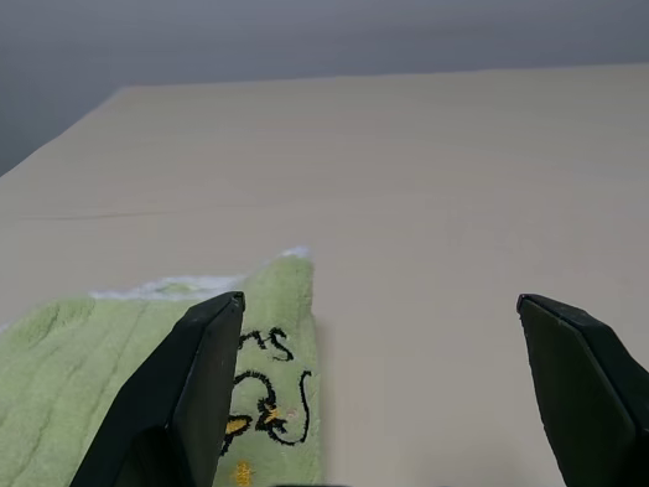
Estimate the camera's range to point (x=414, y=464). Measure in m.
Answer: 0.192
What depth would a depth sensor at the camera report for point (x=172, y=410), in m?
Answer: 0.076
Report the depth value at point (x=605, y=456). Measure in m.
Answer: 0.077
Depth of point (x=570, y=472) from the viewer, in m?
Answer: 0.088
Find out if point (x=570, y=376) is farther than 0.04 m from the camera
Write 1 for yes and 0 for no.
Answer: 1
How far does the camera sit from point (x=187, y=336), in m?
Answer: 0.095
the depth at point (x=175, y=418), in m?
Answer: 0.076
